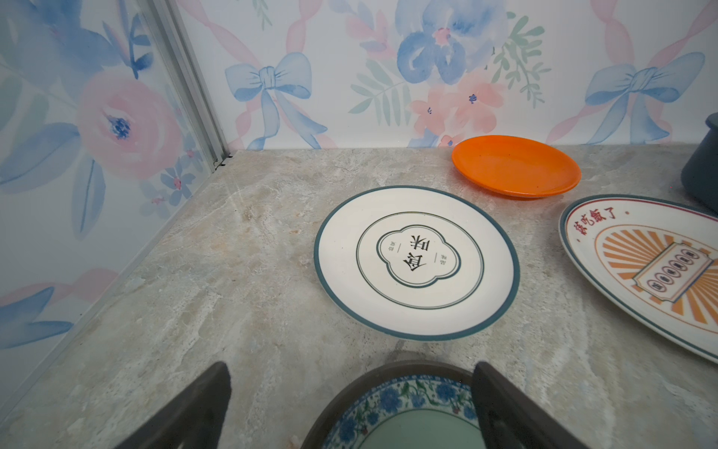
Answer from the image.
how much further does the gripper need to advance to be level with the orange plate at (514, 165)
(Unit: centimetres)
approx. 28.8 cm
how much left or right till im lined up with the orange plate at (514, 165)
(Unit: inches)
8.9 in right
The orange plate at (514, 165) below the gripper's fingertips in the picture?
no
